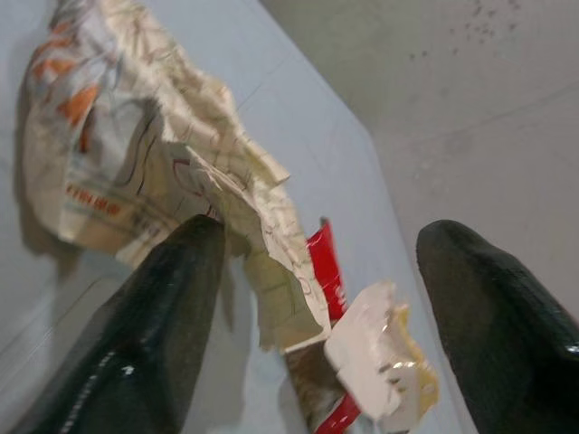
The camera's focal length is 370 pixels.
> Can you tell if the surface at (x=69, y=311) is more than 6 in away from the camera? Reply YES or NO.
NO.
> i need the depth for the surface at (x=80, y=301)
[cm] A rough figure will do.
11 cm.
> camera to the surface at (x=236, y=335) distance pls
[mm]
I'd say 163 mm.
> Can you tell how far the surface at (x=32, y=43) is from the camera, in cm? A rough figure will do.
Around 12 cm.
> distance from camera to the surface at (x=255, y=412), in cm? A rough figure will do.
16 cm, roughly.
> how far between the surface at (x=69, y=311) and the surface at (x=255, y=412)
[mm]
Looks like 95 mm.
